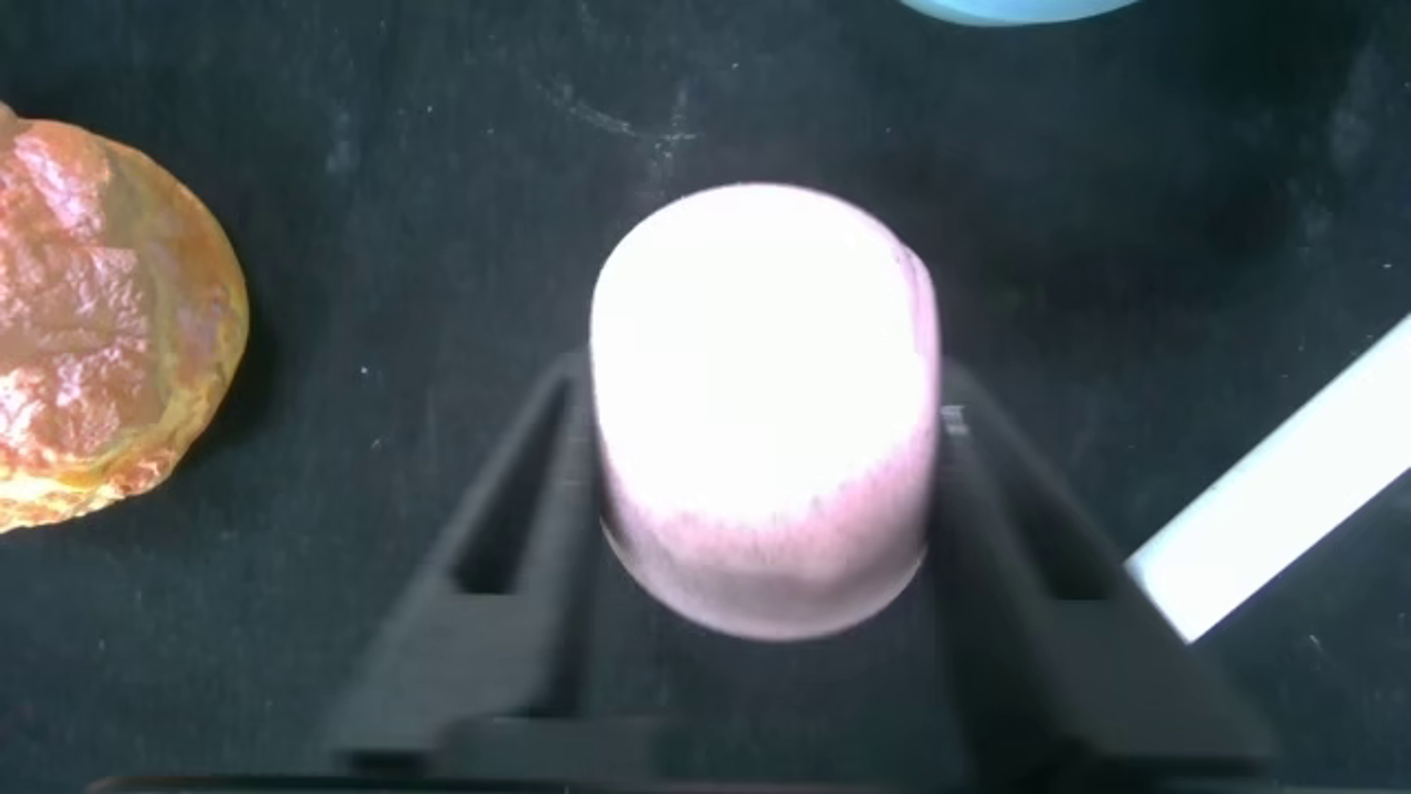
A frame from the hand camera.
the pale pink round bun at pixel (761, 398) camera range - 91 mm.
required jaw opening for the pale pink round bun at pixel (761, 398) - 47 mm.
